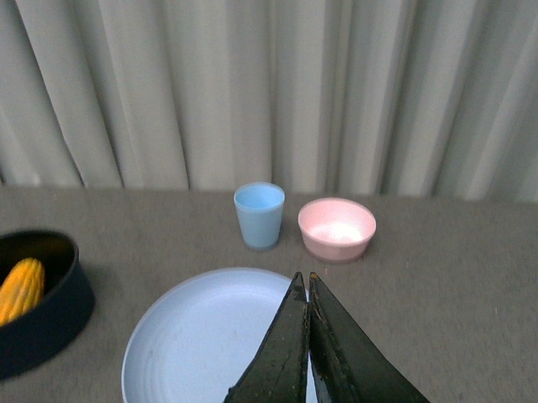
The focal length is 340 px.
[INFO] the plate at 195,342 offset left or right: left: 9 centimeters
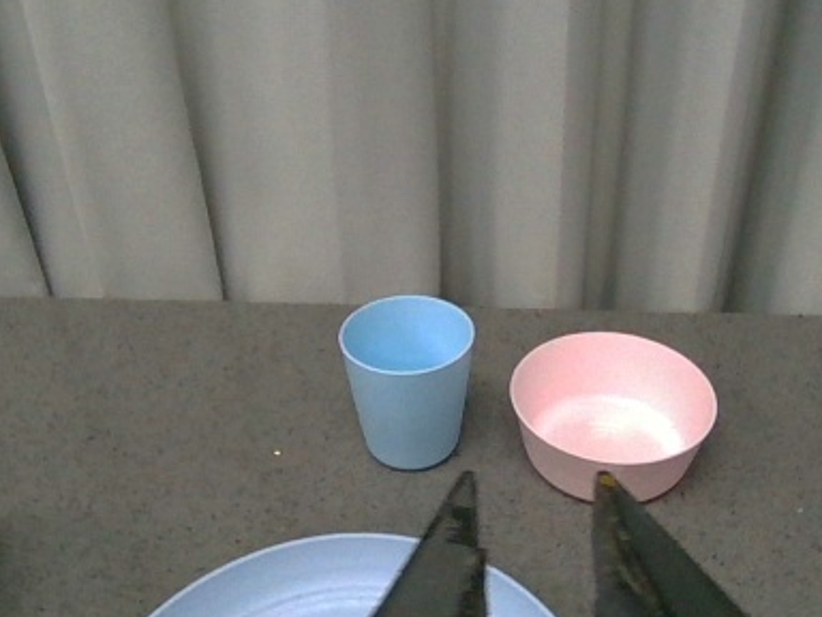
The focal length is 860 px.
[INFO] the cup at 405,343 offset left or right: left: 3 centimeters
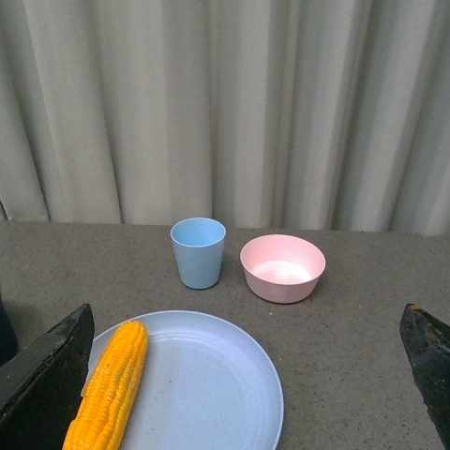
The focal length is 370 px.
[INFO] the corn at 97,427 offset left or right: left: 10 centimeters
